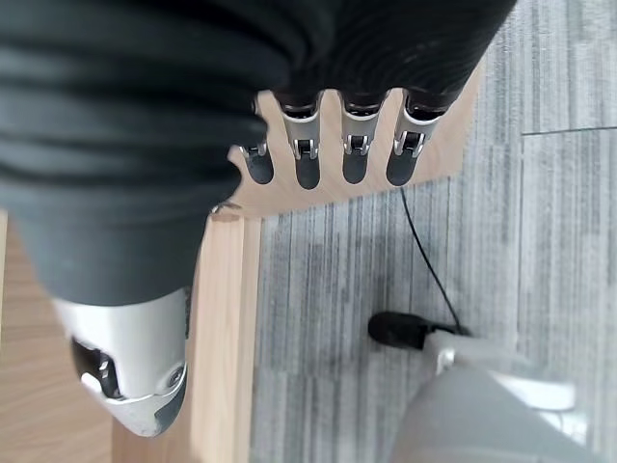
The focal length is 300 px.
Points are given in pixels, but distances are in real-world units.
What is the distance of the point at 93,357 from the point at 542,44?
2.600 ft

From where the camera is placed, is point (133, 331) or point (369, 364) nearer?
point (133, 331)

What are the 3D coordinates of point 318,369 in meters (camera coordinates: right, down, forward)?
(0.053, 0.264, 0.647)

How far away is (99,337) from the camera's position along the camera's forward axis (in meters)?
0.066

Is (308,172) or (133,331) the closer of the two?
(133,331)

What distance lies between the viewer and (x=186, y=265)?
70mm

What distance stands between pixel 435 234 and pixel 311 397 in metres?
0.419

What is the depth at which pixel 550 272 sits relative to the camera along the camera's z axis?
521 millimetres

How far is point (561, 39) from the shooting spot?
0.538 m

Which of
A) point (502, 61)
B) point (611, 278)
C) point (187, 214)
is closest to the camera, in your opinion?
point (187, 214)

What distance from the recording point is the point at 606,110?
509mm

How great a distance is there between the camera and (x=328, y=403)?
634 millimetres

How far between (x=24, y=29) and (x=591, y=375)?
72.8 cm

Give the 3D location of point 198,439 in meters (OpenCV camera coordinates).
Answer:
(-0.207, 0.421, 0.664)

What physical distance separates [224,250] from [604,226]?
2.265ft

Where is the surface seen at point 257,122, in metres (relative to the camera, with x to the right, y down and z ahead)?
(-0.008, -0.027, 0.067)

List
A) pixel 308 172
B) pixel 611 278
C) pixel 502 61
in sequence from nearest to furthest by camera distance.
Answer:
1. pixel 308 172
2. pixel 611 278
3. pixel 502 61

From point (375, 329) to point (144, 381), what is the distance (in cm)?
57.2

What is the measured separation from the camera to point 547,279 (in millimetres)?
522

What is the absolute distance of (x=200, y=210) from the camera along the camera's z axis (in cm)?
6.4

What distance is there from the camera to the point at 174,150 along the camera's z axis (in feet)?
0.170

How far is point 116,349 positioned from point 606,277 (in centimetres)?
69.7

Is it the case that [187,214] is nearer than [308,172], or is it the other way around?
[187,214]
